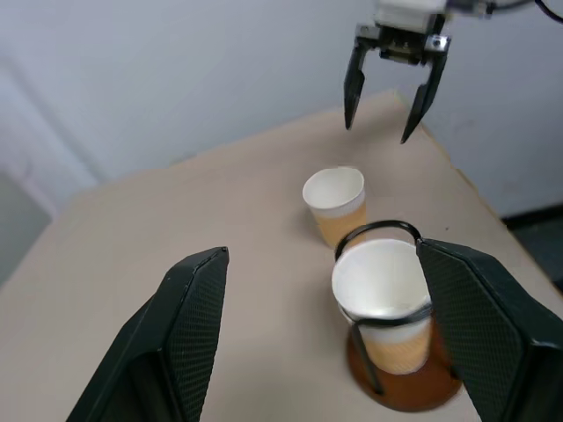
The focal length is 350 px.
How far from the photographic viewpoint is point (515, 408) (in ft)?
0.209

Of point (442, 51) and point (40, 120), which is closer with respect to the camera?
point (442, 51)

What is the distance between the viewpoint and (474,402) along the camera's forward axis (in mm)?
75

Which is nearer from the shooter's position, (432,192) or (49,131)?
(432,192)

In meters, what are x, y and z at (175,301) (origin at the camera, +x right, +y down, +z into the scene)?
(-0.021, 0.018, 0.069)

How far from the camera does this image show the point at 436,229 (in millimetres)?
386

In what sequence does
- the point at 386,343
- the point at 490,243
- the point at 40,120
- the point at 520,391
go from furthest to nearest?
the point at 40,120 → the point at 490,243 → the point at 386,343 → the point at 520,391

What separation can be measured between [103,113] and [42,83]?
13.4cm

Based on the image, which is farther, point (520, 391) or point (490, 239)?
point (490, 239)

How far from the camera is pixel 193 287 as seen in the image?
0.075 metres

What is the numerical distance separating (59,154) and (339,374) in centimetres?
84.5

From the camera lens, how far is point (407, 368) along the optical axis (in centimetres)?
27.5

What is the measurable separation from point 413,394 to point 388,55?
0.297 meters

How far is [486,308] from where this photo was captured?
2.70 inches

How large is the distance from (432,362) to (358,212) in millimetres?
162

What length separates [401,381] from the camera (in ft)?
0.910

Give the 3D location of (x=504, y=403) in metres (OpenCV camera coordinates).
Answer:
(0.042, 0.036, 0.065)

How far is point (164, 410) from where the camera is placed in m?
0.063

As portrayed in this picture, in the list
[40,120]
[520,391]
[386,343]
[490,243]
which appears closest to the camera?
[520,391]

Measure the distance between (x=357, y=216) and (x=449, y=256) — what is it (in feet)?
0.987

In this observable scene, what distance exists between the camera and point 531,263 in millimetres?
325

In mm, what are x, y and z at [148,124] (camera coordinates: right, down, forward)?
(-312, -207, 808)

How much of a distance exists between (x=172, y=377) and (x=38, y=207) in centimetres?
98.0
